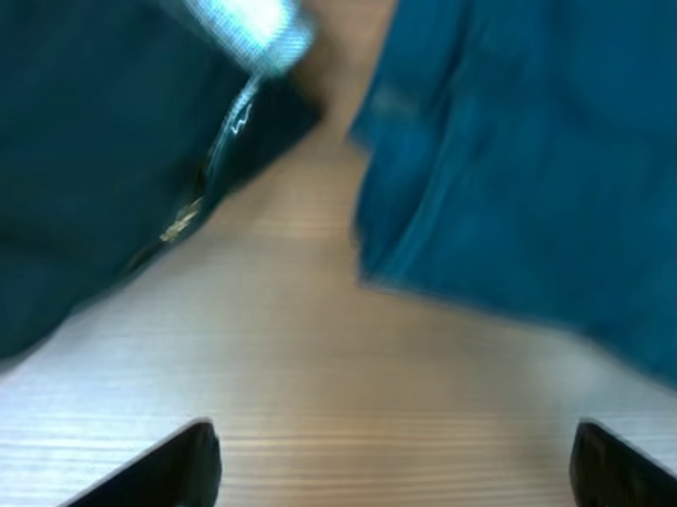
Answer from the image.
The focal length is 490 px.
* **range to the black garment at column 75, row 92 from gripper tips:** 19.9 cm
